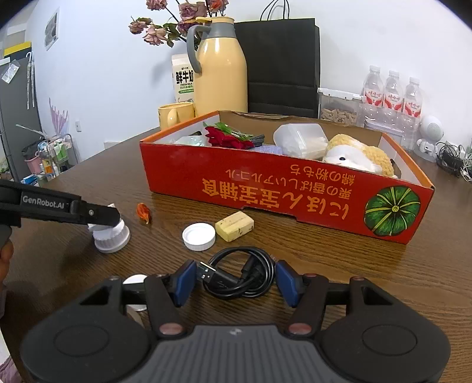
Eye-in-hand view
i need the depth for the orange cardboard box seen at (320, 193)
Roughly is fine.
That's 8 inches.
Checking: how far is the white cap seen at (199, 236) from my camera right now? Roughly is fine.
It's about 8 inches away.
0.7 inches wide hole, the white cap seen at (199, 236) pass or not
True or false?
False.
